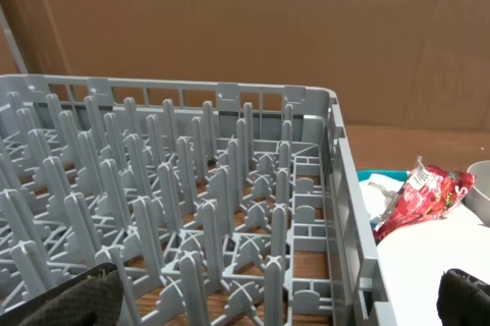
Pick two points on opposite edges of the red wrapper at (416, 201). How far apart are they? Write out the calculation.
Physical size: about 4.8 cm
Endpoints: (399, 190), (439, 216)
Apparent size = sqrt((439 - 399)^2 + (216 - 190)^2) = 48 px
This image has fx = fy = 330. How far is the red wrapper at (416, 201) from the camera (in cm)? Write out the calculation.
Distance = focal length * physical size / apparent size = 330 * 4.8 / 48 = 33.0 cm
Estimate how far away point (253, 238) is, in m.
0.316
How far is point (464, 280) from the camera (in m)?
0.085
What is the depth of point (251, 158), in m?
0.449
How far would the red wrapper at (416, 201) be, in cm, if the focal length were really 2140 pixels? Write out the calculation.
Distance = focal length * physical size / apparent size = 2140 * 4.8 / 48 = 214.0 cm
